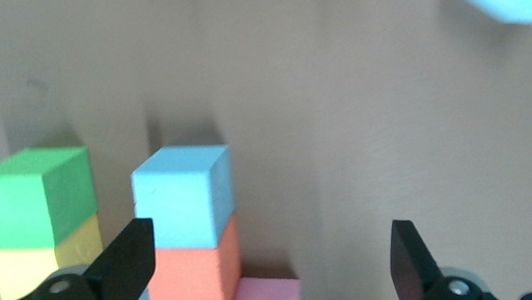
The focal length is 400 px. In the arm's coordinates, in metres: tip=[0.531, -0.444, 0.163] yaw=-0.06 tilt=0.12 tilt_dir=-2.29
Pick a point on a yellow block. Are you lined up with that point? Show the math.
Yellow block: at (17, 270)
Spot straight below the gripper: (300, 127)
Offset right in the image ≈ -0.222 m
Offset up in the image ≈ -0.102 m
Image right, in the arm's axes = (cos(yaw), sin(yaw)) = (cos(-0.06), sin(-0.06)) = (0.998, -0.060)
Image up, in the arm's axes = (-sin(yaw), cos(yaw)) = (0.060, 0.998)
Move = offset right × image right + offset up × image up = -0.222 × (0.998, -0.060) + (-0.102) × (0.060, 0.998) = (-0.228, -0.088) m
Target = tip + move = (0.531, -0.444) + (-0.228, -0.088) = (0.303, -0.532) m
Distance to move = √((-0.228)² + (-0.088)²) = 0.244 m
Lined up (within 0.02 m)? 0.244 ≥ 0.02, so no
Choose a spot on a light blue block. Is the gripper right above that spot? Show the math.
Light blue block: at (183, 185)
Spot straight below the gripper: (300, 127)
Offset right in the image ≈ -0.081 m
Offset up in the image ≈ -0.026 m
Image right, in the arm's axes = (cos(yaw), sin(yaw)) = (cos(-0.06), sin(-0.06)) = (0.998, -0.060)
Image up, in the arm's axes = (-sin(yaw), cos(yaw)) = (0.060, 0.998)
Move = offset right × image right + offset up × image up = -0.081 × (0.998, -0.060) + (-0.026) × (0.060, 0.998) = (-0.082, -0.021) m
Target = tip + move = (0.531, -0.444) + (-0.082, -0.021) = (0.449, -0.465) m
Distance to move = √((-0.082)² + (-0.021)²) = 0.085 m
Lined up (within 0.02 m)? 0.085 ≥ 0.02, so no
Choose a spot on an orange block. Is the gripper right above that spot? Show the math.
Orange block: at (194, 282)
Spot straight below the gripper: (300, 127)
Offset right in the image ≈ -0.078 m
Offset up in the image ≈ -0.105 m
Image right, in the arm's axes = (cos(yaw), sin(yaw)) = (cos(-0.06), sin(-0.06)) = (0.998, -0.060)
Image up, in the arm's axes = (-sin(yaw), cos(yaw)) = (0.060, 0.998)
Move = offset right × image right + offset up × image up = -0.078 × (0.998, -0.060) + (-0.105) × (0.060, 0.998) = (-0.084, -0.100) m
Target = tip + move = (0.531, -0.444) + (-0.084, -0.100) = (0.447, -0.544) m
Distance to move = √((-0.084)² + (-0.100)²) = 0.131 m
Lined up (within 0.02 m)? 0.131 ≥ 0.02, so no
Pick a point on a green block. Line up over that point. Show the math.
Green block: at (32, 197)
Spot straight below the gripper: (300, 127)
Offset right in the image ≈ -0.201 m
Offset up in the image ≈ -0.040 m
Image right, in the arm's axes = (cos(yaw), sin(yaw)) = (cos(-0.06), sin(-0.06)) = (0.998, -0.060)
Image up, in the arm's axes = (-sin(yaw), cos(yaw)) = (0.060, 0.998)
Move = offset right × image right + offset up × image up = -0.201 × (0.998, -0.060) + (-0.040) × (0.060, 0.998) = (-0.203, -0.028) m
Target = tip + move = (0.531, -0.444) + (-0.203, -0.028) = (0.328, -0.472) m
Distance to move = √((-0.203)² + (-0.028)²) = 0.205 m
Lined up before the move (within 0.02 m)? 0.205 ≥ 0.02, so no
